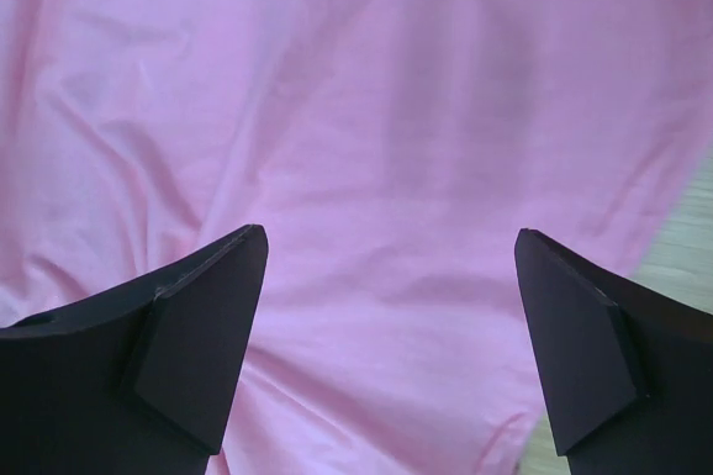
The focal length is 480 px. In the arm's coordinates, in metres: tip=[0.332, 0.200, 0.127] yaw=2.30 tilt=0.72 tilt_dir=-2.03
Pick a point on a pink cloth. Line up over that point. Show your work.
Pink cloth: at (396, 74)
Spot straight below the gripper: (457, 169)
Offset right in the image ≈ -0.034 m
Offset up in the image ≈ 0.048 m
Image right, in the arm's axes = (cos(yaw), sin(yaw)) = (cos(2.30), sin(2.30)) = (-0.666, 0.746)
Image up, in the arm's axes = (-sin(yaw), cos(yaw)) = (-0.746, -0.666)
Move = offset right × image right + offset up × image up = -0.034 × (-0.666, 0.746) + 0.048 × (-0.746, -0.666) = (-0.013, -0.057) m
New position = tip + move = (0.332, 0.200) + (-0.013, -0.057) = (0.319, 0.143) m
Length of the move = √((-0.013)² + (-0.057)²) = 0.058 m
Lined up before moving (within 0.02 m)? 0.058 ≥ 0.02, so no
